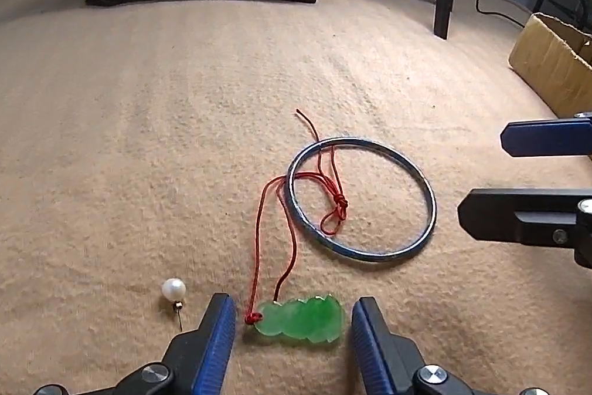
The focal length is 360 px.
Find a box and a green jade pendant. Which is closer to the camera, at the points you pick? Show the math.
Box: pixel (570, 69), depth ≈ 21.3 cm
Green jade pendant: pixel (316, 318), depth ≈ 12.2 cm
Comparison: 12.2 < 21.3
Closer: green jade pendant
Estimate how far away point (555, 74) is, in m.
0.232
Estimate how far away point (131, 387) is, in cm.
6.9
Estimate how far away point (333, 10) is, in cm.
29.5
